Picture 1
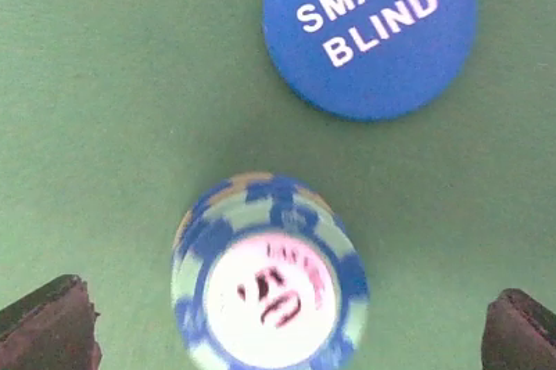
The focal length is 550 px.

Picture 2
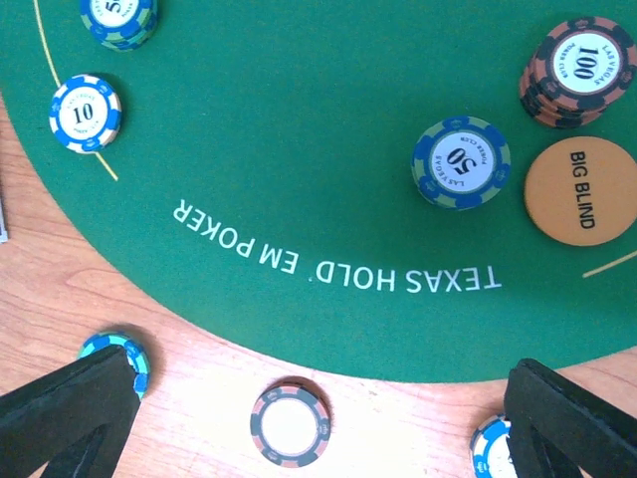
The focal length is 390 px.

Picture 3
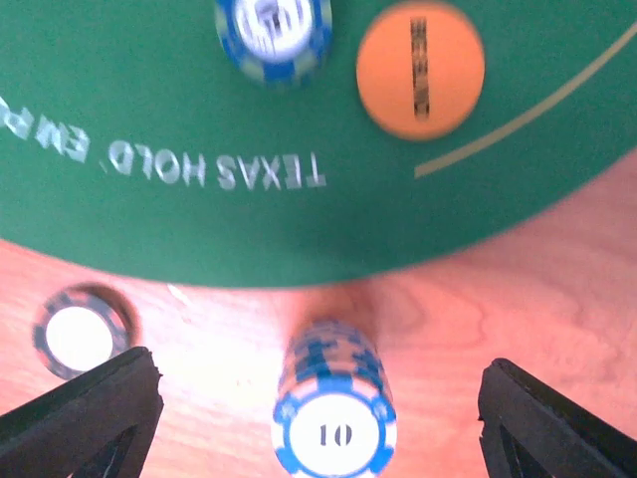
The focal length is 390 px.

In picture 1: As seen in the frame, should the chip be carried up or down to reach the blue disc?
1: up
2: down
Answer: 1
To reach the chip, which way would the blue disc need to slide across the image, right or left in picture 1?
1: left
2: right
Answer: 1
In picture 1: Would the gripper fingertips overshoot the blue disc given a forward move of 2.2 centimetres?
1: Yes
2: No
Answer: 2
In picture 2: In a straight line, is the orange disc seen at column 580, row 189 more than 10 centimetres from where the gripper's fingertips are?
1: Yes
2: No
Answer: 1
